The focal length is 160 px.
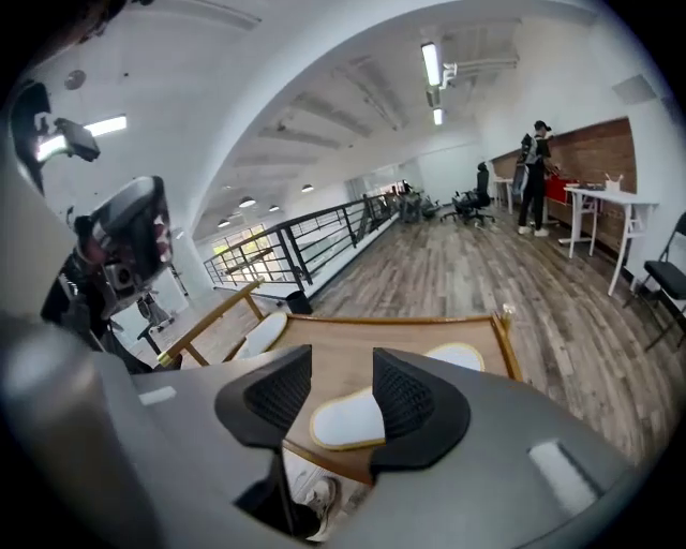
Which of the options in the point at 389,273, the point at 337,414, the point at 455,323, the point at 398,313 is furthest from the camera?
the point at 389,273

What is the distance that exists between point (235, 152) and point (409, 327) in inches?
100.75

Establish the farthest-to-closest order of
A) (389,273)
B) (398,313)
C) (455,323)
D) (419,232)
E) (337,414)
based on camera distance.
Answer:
(419,232) → (389,273) → (398,313) → (455,323) → (337,414)

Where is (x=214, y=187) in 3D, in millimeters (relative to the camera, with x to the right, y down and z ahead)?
(-2320, -1438, 2273)

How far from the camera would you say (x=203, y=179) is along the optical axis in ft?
7.263

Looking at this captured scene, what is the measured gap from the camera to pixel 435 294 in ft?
4.468

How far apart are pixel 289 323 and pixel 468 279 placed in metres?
1.654

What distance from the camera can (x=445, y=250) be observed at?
210.9 cm

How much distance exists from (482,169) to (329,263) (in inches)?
138.95

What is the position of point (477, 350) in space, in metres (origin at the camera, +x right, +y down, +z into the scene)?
(0.227, 0.142, 0.212)

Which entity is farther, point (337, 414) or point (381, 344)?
point (381, 344)

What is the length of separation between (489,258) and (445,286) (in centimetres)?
78.0

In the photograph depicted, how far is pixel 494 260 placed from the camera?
4.774 feet

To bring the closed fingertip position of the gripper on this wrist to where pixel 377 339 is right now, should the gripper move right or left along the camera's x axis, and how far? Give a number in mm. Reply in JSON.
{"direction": "right", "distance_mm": 76}

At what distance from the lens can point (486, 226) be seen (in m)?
2.381

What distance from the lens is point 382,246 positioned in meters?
3.180

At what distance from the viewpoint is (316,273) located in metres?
2.596

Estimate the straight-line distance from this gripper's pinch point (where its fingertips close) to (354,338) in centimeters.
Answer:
25.3

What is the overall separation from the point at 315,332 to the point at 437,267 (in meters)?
1.817

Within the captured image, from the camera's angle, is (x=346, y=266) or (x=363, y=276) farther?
(x=346, y=266)

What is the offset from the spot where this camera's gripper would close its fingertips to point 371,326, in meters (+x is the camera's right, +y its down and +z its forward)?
(0.069, 0.082, 0.246)

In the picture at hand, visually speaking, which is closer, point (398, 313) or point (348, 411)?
point (348, 411)

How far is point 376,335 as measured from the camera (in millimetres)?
324

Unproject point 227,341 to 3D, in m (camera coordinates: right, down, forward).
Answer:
(-1.449, 0.926, 1.658)

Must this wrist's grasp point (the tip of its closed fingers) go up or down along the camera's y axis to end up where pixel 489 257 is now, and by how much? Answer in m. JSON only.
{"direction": "up", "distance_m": 0.163}

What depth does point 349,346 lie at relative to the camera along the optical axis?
317mm

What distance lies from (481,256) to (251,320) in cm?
310.1
